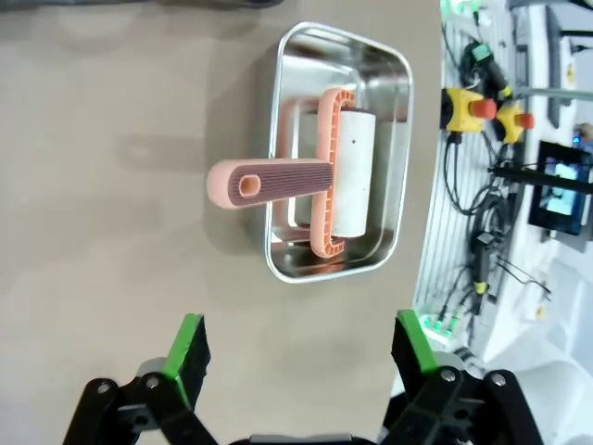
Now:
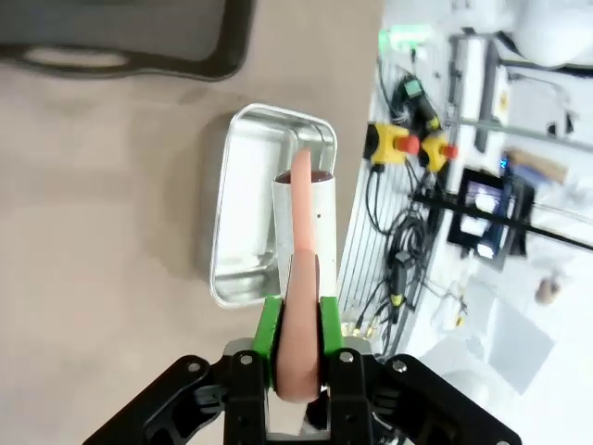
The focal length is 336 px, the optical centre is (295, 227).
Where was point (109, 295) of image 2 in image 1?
[140, 272]
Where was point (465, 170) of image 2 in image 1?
[541, 142]
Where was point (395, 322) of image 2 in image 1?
[478, 313]
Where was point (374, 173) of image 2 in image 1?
[451, 144]
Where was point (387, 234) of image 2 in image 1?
[468, 213]
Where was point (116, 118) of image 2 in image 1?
[141, 56]
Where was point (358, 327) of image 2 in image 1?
[440, 319]
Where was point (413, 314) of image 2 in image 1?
[495, 305]
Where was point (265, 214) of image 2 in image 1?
hidden
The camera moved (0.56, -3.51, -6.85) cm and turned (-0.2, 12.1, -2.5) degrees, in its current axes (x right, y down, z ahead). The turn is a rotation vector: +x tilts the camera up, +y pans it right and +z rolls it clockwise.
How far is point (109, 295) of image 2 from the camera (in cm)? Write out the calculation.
In image 1: (140, 272)
Lens distortion: too large to triangulate
Depth by eye ≈ 27.7 cm
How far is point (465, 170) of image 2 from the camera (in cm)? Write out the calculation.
In image 1: (541, 142)
Lens distortion: too large to triangulate
Depth by eye ≈ 95.3 cm
